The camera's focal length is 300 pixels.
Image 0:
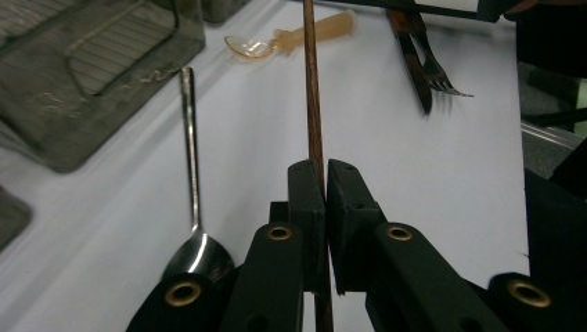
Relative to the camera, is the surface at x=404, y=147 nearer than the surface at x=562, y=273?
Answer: yes
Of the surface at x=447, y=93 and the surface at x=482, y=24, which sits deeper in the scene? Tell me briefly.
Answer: The surface at x=482, y=24 is deeper.
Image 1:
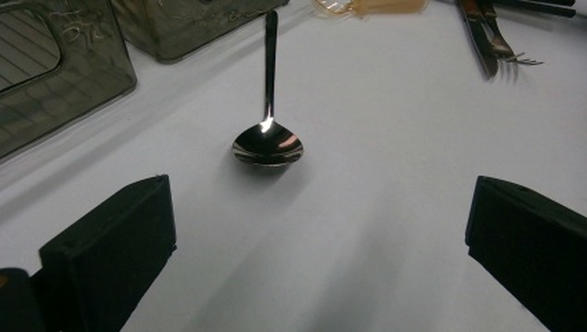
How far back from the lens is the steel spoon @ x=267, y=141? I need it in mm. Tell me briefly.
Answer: I'd estimate 152 mm.
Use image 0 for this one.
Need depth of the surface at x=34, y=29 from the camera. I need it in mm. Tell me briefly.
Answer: Approximately 127 mm.
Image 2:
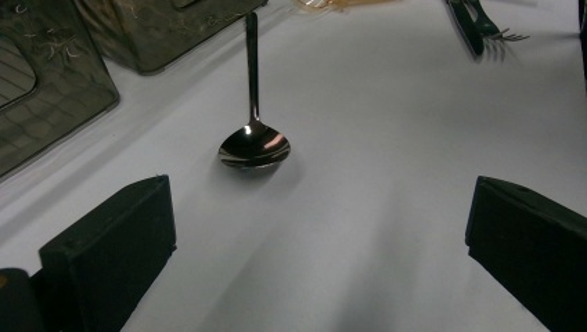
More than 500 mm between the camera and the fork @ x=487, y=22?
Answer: no
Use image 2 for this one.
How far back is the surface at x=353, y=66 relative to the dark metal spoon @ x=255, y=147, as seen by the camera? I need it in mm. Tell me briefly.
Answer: It's 81 mm farther away.
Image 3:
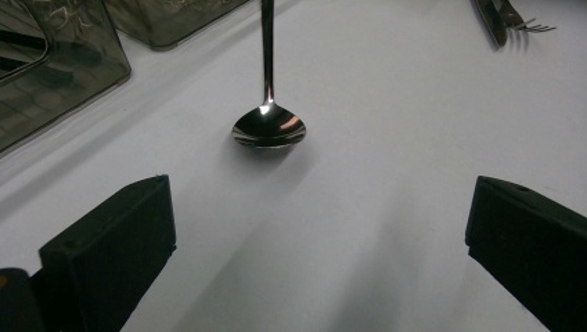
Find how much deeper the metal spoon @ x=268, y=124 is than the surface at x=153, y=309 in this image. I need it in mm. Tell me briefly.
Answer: Around 35 mm deeper.
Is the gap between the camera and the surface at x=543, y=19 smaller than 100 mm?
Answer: no
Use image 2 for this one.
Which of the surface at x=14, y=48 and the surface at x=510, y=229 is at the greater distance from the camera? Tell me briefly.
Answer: The surface at x=14, y=48, by depth.
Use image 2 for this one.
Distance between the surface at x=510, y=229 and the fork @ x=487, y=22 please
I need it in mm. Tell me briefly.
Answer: The distance is about 269 mm.
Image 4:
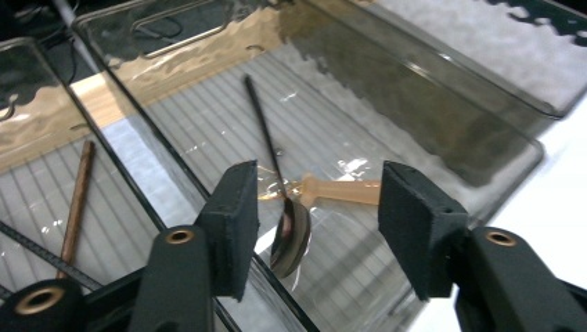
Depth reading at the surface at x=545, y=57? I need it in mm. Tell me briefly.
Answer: Approximately 263 mm.
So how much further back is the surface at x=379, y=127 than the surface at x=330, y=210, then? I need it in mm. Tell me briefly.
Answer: Approximately 39 mm.
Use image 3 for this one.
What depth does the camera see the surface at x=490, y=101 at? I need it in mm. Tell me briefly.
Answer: The surface at x=490, y=101 sits about 195 mm away.
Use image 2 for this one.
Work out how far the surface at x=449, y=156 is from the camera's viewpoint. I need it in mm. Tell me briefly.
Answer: The surface at x=449, y=156 sits about 174 mm away.
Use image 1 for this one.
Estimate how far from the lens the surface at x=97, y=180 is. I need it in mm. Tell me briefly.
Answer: Somewhere near 146 mm.
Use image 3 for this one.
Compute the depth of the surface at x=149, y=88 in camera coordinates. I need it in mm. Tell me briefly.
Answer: I'd estimate 179 mm.
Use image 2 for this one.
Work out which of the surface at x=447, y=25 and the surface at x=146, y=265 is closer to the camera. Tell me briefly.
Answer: The nearer one is the surface at x=146, y=265.
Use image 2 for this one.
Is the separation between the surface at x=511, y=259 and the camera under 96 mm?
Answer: yes
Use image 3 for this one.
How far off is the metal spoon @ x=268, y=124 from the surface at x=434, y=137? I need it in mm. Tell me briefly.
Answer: It's about 97 mm.
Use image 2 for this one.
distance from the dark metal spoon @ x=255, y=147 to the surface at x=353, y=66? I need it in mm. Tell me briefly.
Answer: Best guess: 123 mm.
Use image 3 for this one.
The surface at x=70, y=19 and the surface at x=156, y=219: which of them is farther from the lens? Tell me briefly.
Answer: Probably the surface at x=70, y=19.
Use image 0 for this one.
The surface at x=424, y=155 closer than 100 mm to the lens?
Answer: no
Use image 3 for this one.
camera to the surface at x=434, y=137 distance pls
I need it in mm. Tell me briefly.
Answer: Close to 172 mm.
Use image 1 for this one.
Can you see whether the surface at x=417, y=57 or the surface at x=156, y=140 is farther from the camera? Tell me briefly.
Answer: The surface at x=417, y=57.
